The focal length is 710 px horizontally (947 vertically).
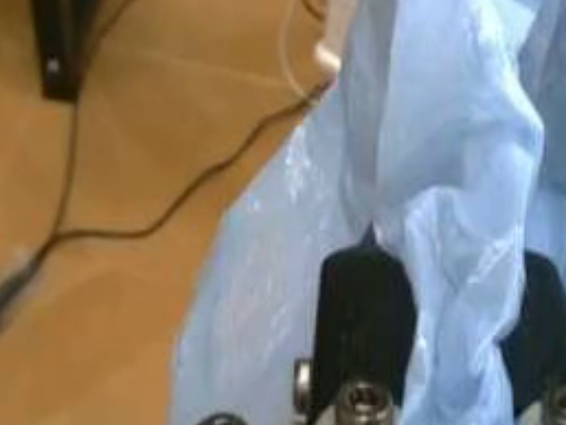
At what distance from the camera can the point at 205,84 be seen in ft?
4.40

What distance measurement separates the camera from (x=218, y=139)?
4.163 ft

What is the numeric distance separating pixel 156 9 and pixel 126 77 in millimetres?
165

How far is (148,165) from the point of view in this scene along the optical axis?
48.01 inches

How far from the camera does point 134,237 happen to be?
1.14 meters

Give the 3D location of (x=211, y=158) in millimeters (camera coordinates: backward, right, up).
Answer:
(-1241, -115, 67)

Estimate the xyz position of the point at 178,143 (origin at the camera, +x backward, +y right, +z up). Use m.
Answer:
(-1.251, -0.172, 0.087)

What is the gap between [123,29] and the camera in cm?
139.7

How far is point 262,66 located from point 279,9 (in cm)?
15.0

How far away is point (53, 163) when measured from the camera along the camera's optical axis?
1205 mm

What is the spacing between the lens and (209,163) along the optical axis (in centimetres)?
123.6

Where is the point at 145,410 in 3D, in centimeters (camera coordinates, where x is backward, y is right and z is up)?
(-97.9, -17.9, -20.1)

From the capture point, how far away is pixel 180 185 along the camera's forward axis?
120.2cm

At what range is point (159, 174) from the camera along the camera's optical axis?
1.21m
